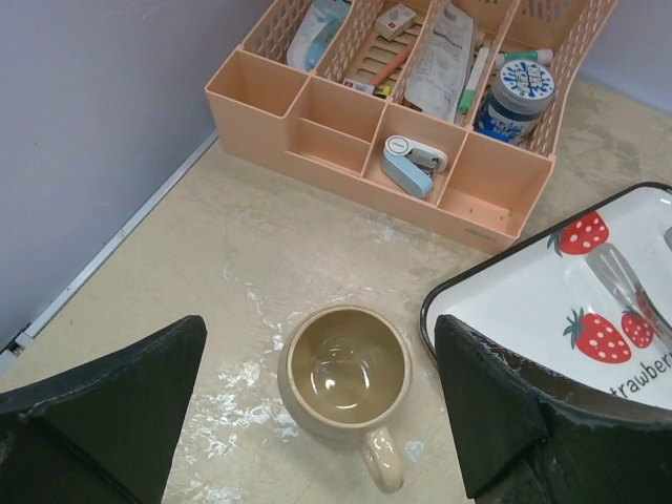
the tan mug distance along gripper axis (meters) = 0.087
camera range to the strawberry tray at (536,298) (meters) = 0.403
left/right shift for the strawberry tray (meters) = 0.202 to the right
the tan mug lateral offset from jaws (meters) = 0.011 to the right
